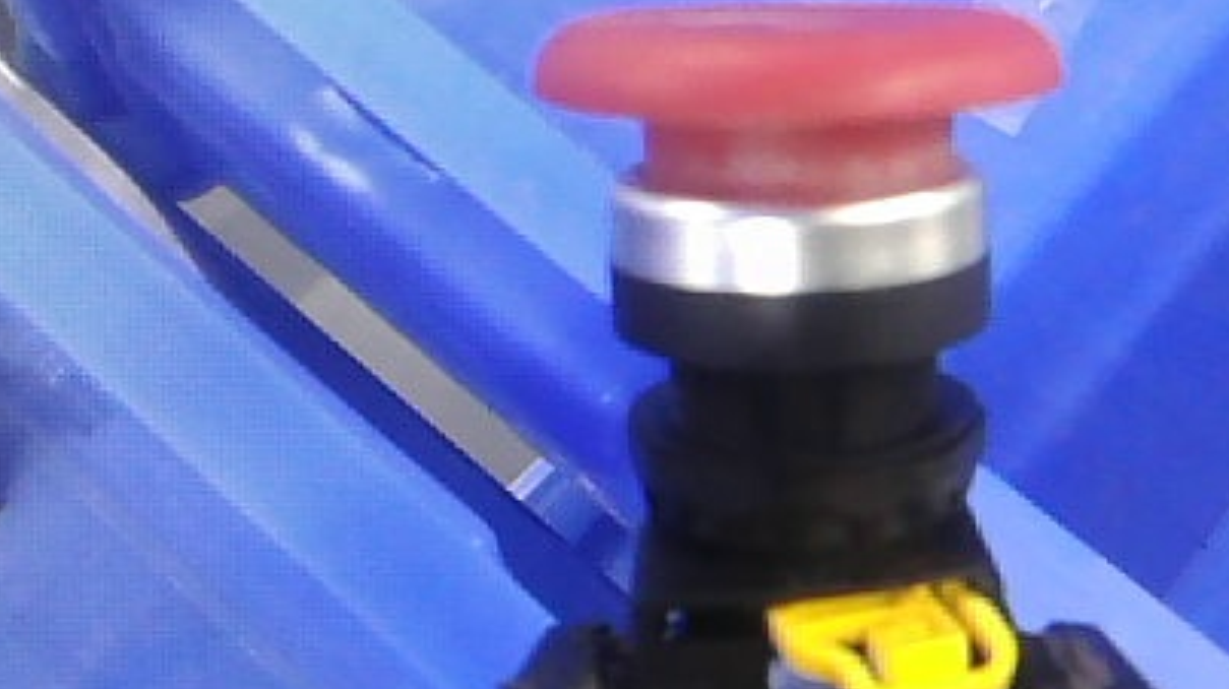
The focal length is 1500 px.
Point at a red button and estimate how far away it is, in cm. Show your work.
Location: (794, 102)
Opposite edges: (556, 103), (1004, 103)
Span in the image = 1004 - 556 = 448 px
Actual span ≈ 3.3 cm
Depth = focal length * actual span / span in the image = 1500 * 3.3 / 448 = 11.0 cm
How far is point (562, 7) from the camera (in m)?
0.395
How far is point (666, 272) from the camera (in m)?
0.112
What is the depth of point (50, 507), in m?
0.312
